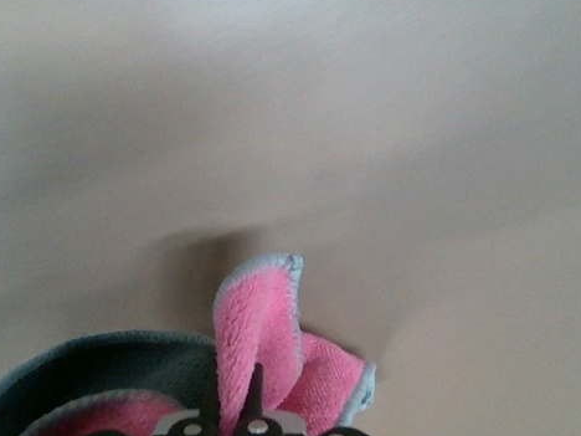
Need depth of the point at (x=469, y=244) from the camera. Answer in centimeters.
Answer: 24.3 centimeters
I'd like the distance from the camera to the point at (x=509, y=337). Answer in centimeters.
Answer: 26.9 centimeters
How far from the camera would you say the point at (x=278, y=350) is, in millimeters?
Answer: 175 millimeters
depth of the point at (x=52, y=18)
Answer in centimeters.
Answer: 17.7 centimeters
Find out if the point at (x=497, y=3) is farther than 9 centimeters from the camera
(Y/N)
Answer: Y
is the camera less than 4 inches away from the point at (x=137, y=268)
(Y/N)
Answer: N
